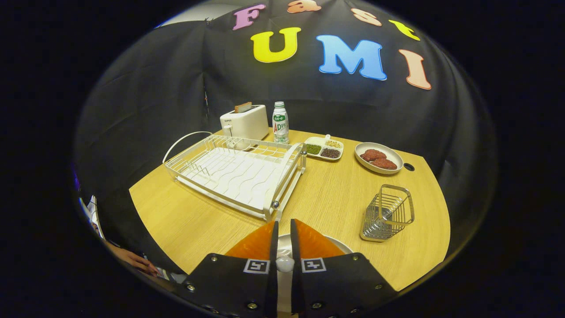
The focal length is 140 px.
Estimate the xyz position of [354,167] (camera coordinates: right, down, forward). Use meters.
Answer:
(0.231, 0.011, 0.452)

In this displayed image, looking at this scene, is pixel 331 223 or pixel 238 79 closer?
pixel 331 223

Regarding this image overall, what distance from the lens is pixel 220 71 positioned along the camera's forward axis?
0.674 metres

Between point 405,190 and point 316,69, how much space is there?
69.9 centimetres

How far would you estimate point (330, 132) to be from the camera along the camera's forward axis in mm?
748

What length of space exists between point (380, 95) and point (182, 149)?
3.945 ft

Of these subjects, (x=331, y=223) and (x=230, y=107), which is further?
(x=230, y=107)

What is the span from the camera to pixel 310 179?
0.408 metres

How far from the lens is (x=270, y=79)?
0.658 metres

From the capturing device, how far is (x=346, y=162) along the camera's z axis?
479 millimetres

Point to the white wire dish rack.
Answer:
(240, 174)

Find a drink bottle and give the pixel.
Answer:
(280, 122)

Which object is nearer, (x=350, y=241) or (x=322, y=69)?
(x=350, y=241)

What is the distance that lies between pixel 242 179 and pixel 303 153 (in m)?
0.192

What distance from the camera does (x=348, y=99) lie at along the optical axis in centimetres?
60.6

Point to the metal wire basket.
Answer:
[388,214]

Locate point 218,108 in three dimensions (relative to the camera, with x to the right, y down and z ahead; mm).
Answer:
(-469, -448, 864)

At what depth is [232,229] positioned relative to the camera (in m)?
0.268

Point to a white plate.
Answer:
(343, 246)

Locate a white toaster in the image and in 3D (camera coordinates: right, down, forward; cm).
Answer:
(245, 123), at (-14.8, -17.0, 49.3)

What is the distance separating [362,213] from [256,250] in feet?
0.967

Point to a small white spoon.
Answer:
(284, 264)

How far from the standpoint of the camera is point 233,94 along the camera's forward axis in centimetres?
76.8
